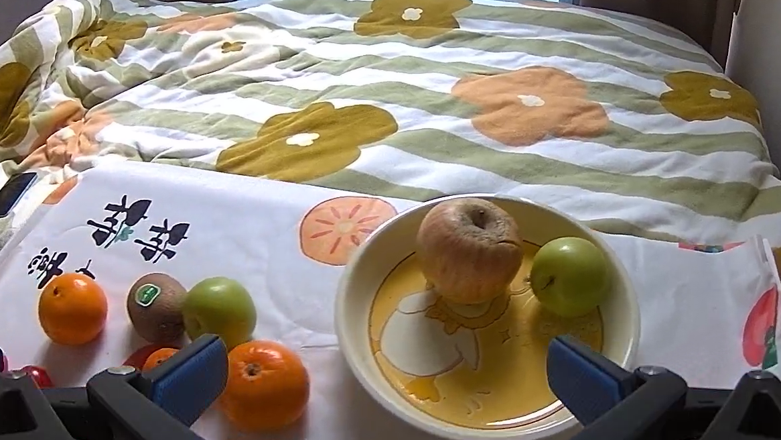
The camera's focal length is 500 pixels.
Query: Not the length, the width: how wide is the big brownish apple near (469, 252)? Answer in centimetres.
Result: 6.8 centimetres, roughly.
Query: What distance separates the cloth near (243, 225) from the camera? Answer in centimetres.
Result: It's 43.5 centimetres away.
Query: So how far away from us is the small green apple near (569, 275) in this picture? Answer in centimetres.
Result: 30.6 centimetres or so.
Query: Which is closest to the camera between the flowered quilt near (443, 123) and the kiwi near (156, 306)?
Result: The nearer one is the kiwi.
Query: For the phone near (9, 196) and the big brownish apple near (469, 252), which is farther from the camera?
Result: I think the phone.
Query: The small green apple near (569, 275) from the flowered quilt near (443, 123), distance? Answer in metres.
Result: roughly 0.563 metres
